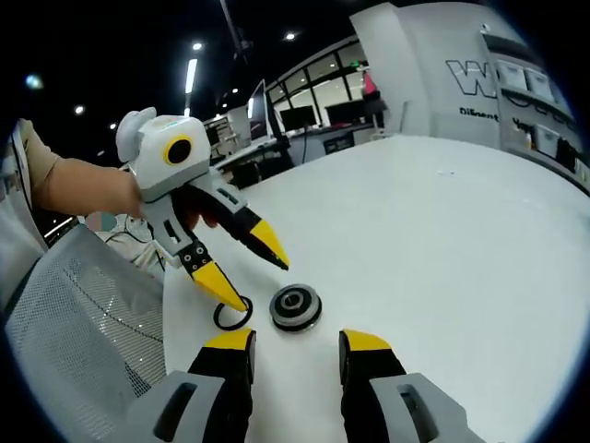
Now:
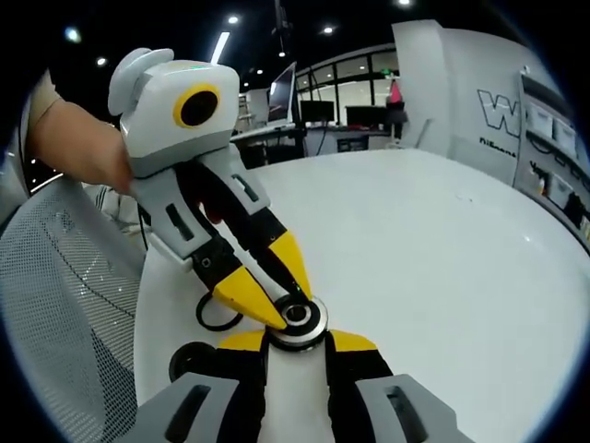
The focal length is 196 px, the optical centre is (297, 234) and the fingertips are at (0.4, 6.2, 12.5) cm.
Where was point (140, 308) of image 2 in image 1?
[166, 324]
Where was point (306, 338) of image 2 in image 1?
[302, 318]
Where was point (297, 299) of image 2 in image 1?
[292, 288]
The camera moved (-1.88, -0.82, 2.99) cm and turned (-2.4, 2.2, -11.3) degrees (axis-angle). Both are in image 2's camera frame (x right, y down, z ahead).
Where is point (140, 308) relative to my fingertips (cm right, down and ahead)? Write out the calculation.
Same point in image 1: (166, 324)
Lens distortion: too large to triangulate
Estimated depth ≈ 14.1 cm
Right of the camera ≈ -16.0 cm
Down from the camera ≈ 7.6 cm
From the fingertips = (right, down, depth) - fingertips = (-16.0, 7.6, 14.1) - (0.4, 6.2, 12.5) = (-16.4, 1.4, 1.6) cm
Between the fingers? no
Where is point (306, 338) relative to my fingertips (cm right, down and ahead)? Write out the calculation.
Same point in image 1: (302, 318)
Lens distortion: too large to triangulate
Estimated depth ≈ 10.8 cm
Right of the camera ≈ 0.6 cm
Down from the camera ≈ 6.4 cm
From the fingertips = (right, down, depth) - fingertips = (0.6, 6.4, 10.8) - (0.4, 6.2, 12.5) = (0.2, 0.2, -1.7) cm
Between the fingers? yes
